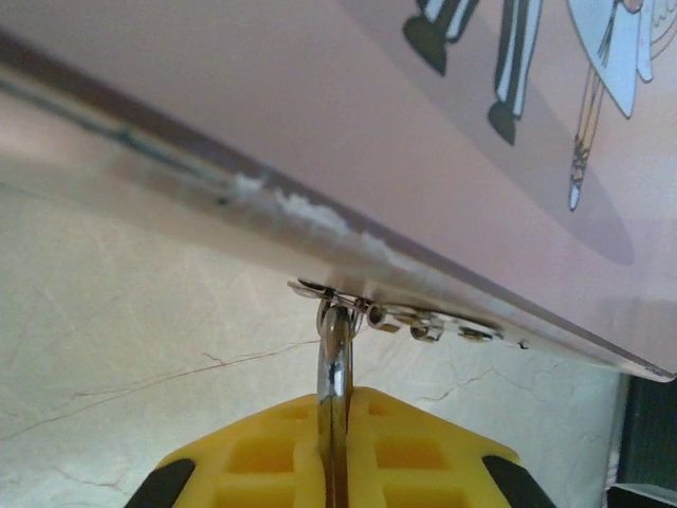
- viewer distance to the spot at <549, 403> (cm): 30.0
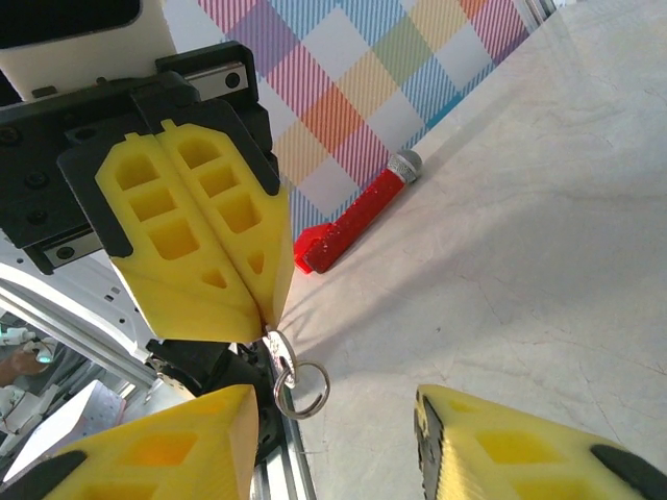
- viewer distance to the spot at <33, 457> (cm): 70.8
